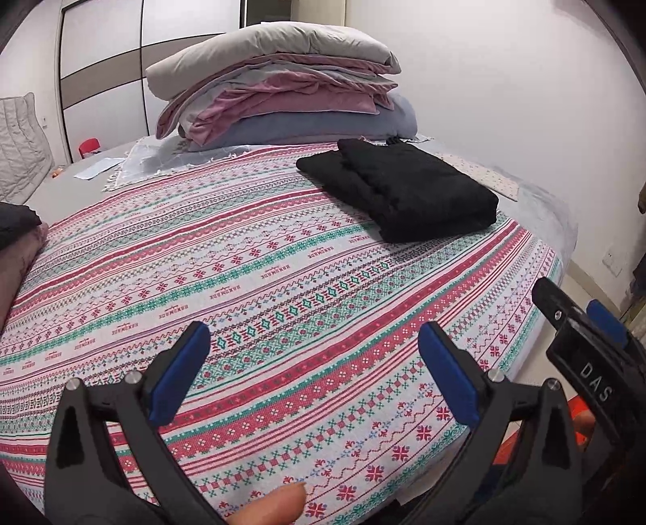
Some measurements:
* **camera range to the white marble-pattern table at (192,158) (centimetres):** not in view
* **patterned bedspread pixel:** (250,307)
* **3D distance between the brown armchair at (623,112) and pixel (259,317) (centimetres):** no brown armchair in view
